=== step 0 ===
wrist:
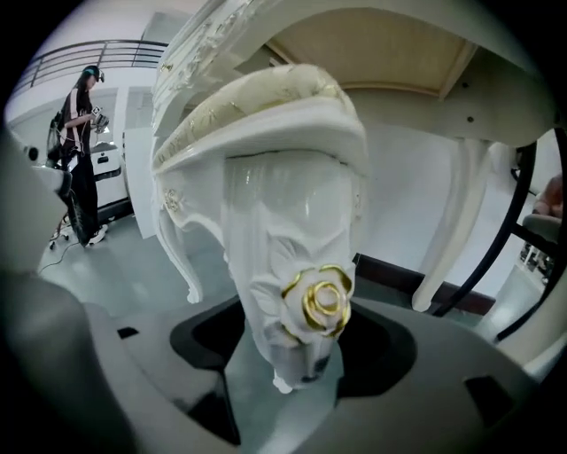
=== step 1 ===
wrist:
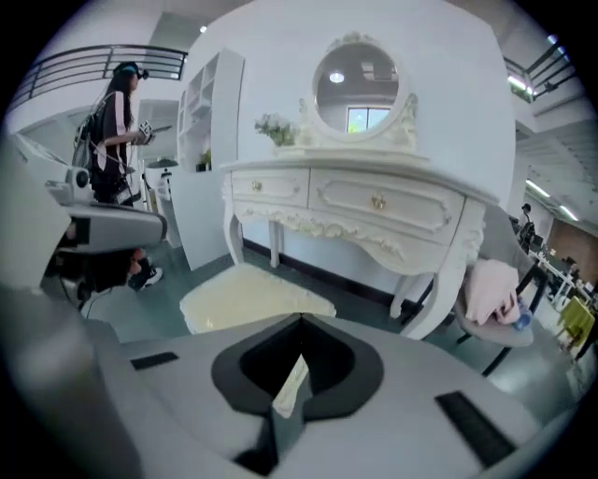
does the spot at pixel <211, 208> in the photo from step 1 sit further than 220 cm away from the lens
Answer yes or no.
no
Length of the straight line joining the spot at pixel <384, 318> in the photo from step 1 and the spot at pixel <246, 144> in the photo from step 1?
165.7 cm
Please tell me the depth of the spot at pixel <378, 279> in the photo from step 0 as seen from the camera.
46.5 cm
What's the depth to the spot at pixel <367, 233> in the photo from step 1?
35.3 cm
